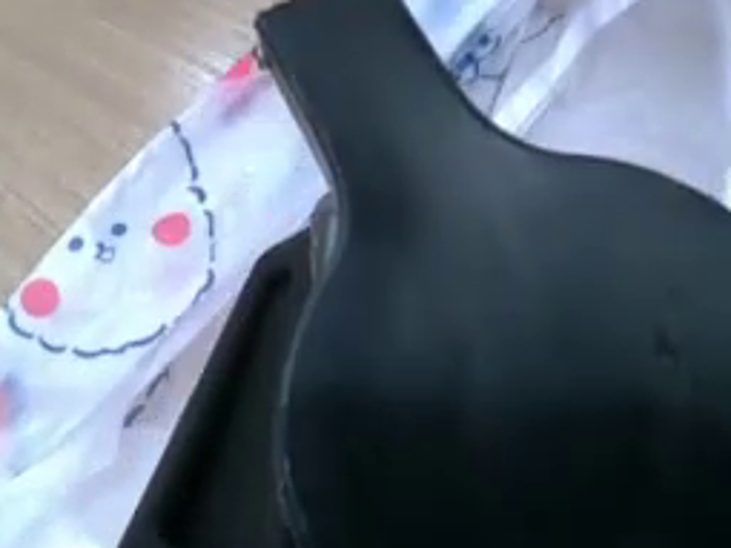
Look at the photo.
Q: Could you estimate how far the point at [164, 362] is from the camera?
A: It's 28.3 cm away.
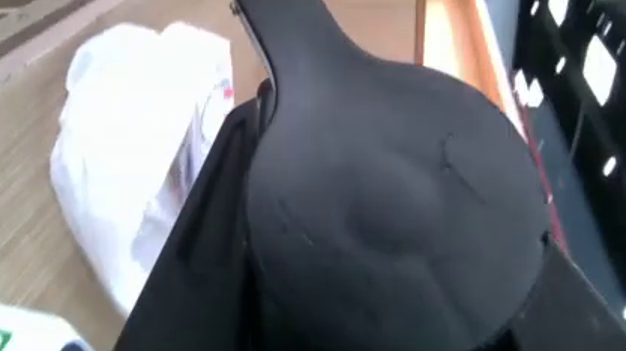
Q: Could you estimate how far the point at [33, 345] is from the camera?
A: It's 26.8 cm away.
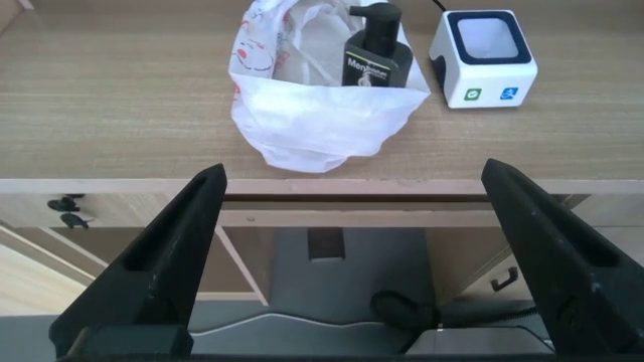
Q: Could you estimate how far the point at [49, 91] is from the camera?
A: It's 42.3 cm away.
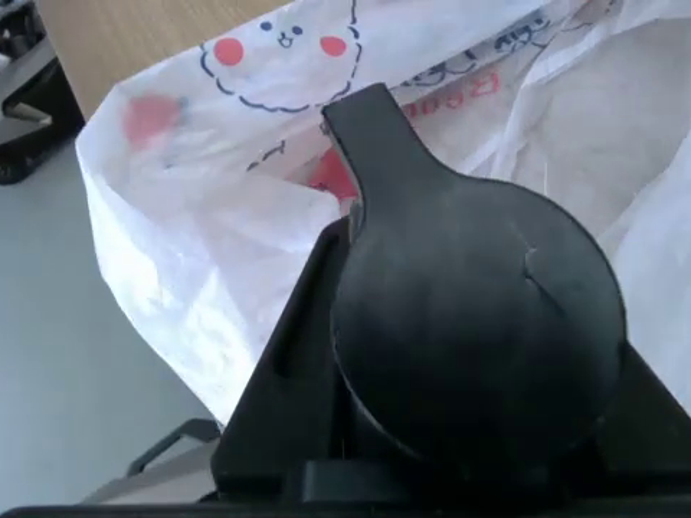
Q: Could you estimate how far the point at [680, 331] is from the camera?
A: It's 11.9 cm away.
